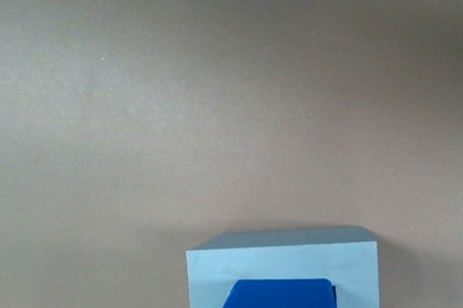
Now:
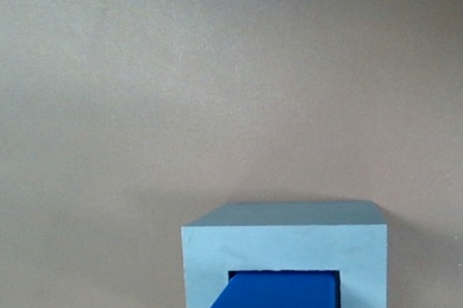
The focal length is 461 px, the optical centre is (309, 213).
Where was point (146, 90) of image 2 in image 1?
[129, 164]
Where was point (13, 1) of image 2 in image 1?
[4, 90]
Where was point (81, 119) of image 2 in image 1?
[68, 193]
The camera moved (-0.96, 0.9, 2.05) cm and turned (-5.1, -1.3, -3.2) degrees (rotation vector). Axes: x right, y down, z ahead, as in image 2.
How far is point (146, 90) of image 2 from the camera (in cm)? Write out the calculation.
In image 1: (129, 164)
Lens distortion: small
Corrected for the turn = (129, 164) rotated by (5.1, 1.3, 3.2) degrees = (143, 113)
Parallax in y = 113 - 90 = 23 px
Pixels from centre = 113 - 213 = -100 px
Depth = (focal length * move down - pixels from centre * move ahead) / parallax = (461 * 0.9 - (-100) * 2.05) / 23 = (414.9 - (-205)) / 23 = 619.9 / 23 = 27.0 cm
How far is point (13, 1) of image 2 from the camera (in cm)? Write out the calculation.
In image 1: (4, 90)
Lens distortion: small
Corrected for the turn = (4, 90) rotated by (5.1, 1.3, 3.2) degrees = (19, 30)
Parallax in y = 30 - 1 = 29 px
Pixels from centre = 30 - 213 = -183 px
Depth = (focal length * move down - pixels from centre * move ahead) / parallax = (461 * 0.9 - (-183) * 2.05) / 29 = (414.9 - (-375.15)) / 29 = 790.05 / 29 = 27.2 cm
